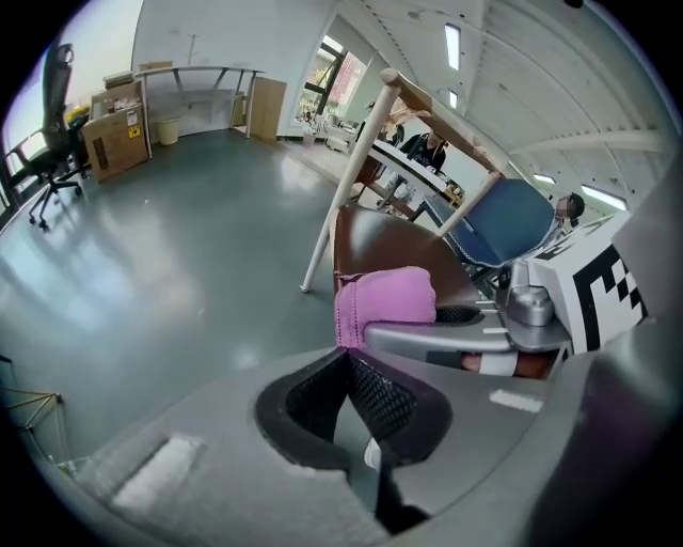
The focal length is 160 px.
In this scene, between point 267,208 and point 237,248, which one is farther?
point 267,208

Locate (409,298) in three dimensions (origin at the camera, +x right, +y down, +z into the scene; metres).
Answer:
(0.053, 0.022, 0.125)

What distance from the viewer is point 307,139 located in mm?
2447

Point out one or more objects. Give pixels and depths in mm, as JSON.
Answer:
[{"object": "cloth", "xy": [385, 305], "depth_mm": 130}, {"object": "seat", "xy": [375, 239], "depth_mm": 299}]

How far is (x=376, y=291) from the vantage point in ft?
0.46

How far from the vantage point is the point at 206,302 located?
461 mm

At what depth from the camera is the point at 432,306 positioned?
12.2 cm

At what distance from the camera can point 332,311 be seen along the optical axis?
62.5cm

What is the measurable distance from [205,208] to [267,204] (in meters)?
0.35

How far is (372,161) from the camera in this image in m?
1.13

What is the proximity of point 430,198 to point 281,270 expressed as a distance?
2.460 ft

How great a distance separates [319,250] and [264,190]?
0.82 m

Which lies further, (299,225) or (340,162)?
(340,162)

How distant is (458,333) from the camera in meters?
0.08

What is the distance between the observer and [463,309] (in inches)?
4.52

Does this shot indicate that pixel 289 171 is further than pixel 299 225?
Yes

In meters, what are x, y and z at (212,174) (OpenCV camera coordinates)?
(-0.931, -0.694, 0.855)

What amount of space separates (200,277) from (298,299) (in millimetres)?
397
